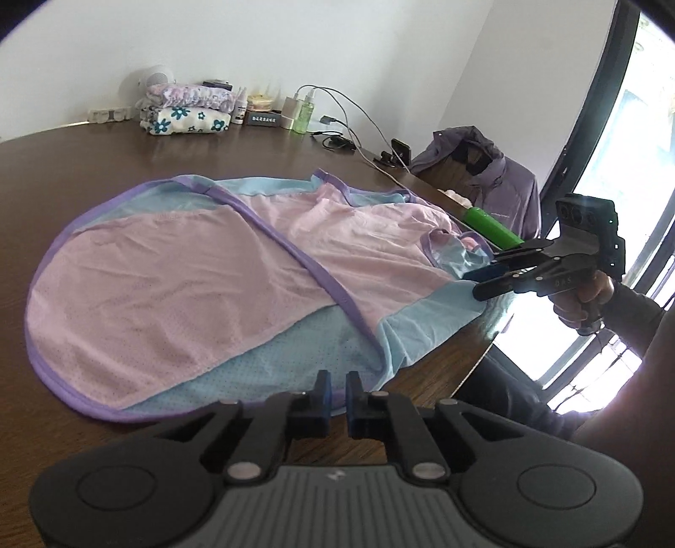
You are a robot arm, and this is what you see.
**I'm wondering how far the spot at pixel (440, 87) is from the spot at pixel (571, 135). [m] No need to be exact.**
approx. 0.64m

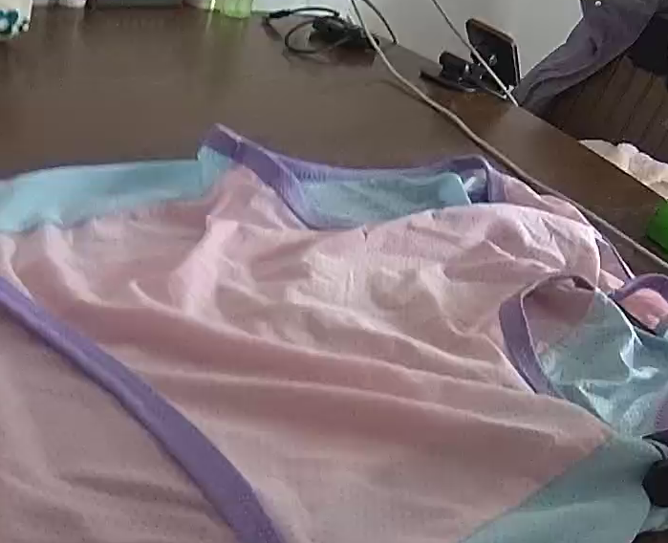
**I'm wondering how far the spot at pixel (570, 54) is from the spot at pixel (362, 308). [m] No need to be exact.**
approx. 0.92m

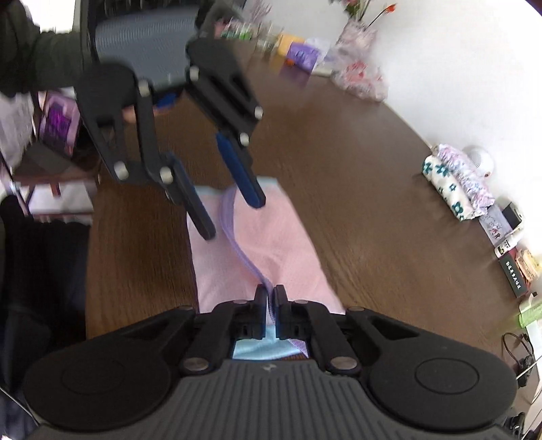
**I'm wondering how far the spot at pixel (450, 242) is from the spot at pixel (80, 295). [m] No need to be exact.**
approx. 0.57m

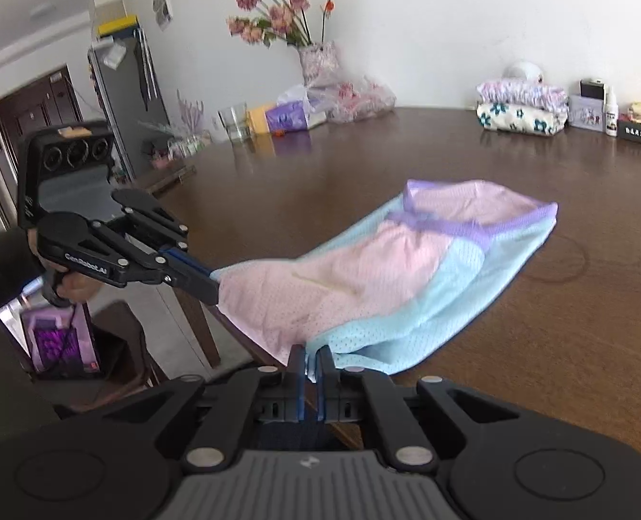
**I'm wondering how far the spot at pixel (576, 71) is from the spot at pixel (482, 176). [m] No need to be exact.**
approx. 0.48m

